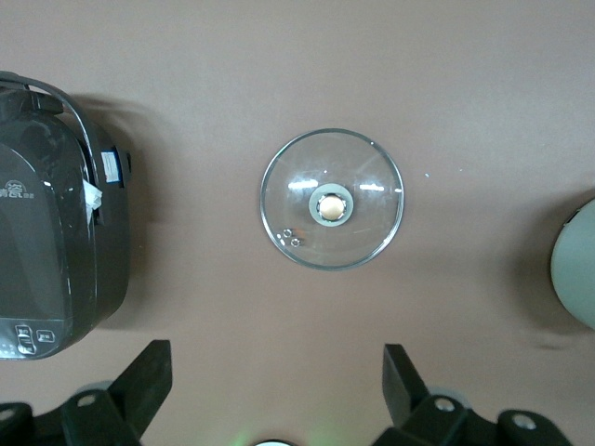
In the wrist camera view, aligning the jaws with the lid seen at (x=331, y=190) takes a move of 58 mm to the right and 83 mm up.
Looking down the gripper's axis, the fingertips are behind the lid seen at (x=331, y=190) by 408 mm.
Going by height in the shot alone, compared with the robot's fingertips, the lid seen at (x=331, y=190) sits higher.
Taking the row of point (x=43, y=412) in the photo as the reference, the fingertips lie above it.
